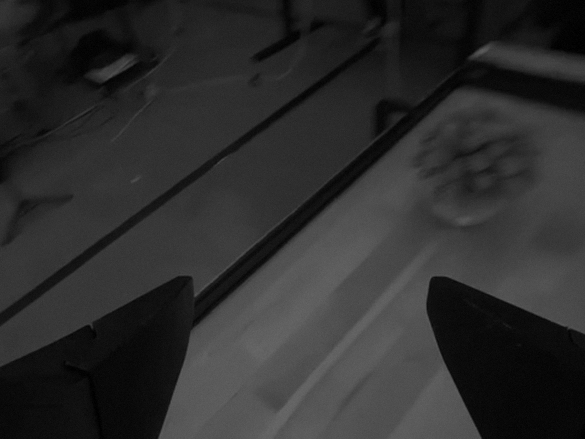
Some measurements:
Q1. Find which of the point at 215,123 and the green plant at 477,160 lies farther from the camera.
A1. point at 215,123

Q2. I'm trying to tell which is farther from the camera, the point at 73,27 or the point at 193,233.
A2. point at 73,27

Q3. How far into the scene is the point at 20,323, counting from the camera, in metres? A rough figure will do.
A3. 1.5

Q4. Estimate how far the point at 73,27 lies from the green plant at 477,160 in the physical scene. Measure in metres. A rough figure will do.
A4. 3.7

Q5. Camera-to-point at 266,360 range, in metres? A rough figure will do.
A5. 0.4

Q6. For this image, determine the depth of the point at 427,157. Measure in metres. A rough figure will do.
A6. 0.5

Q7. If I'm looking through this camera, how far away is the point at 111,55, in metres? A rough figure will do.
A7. 2.9

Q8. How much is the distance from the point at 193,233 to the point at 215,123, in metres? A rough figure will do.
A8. 0.9

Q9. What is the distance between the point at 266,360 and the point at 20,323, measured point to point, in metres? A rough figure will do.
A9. 1.5

